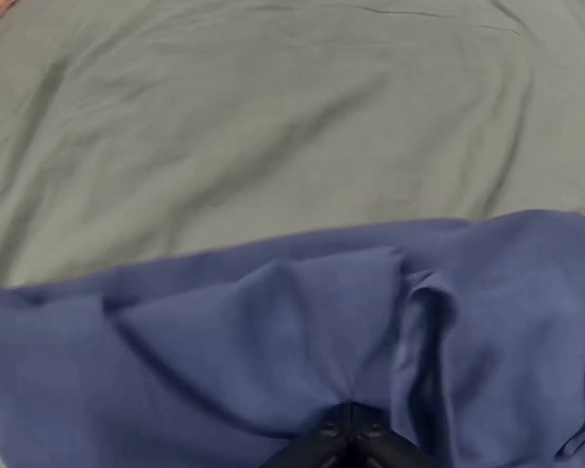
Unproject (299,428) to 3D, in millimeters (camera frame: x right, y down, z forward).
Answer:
(0, 87, 117)

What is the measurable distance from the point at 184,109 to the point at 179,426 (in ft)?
0.538

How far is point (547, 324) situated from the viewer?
0.113 metres

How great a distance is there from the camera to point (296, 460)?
88 millimetres

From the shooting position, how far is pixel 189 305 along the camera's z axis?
0.450 feet

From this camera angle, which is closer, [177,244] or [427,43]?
[177,244]

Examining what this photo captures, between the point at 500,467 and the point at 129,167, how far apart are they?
259 mm

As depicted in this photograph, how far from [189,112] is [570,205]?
227 millimetres

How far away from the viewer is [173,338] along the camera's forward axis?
133 mm

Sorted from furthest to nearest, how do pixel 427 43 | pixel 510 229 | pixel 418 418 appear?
pixel 427 43 → pixel 510 229 → pixel 418 418

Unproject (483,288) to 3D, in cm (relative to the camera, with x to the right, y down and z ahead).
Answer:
(9.3, 2.5, 12.5)

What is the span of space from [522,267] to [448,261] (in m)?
0.043

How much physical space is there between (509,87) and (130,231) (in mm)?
248

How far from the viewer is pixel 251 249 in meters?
0.154

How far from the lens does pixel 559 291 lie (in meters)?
0.117

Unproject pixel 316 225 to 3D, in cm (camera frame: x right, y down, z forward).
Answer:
(1.0, -0.4, 12.7)

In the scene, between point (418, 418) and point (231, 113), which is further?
point (231, 113)

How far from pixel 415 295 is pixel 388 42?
0.168 metres

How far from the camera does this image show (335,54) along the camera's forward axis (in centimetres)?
16.9

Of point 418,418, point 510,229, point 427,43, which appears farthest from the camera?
point 427,43

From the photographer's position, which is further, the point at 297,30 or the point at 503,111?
the point at 297,30

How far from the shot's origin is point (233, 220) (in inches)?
5.17

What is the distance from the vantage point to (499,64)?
170 mm
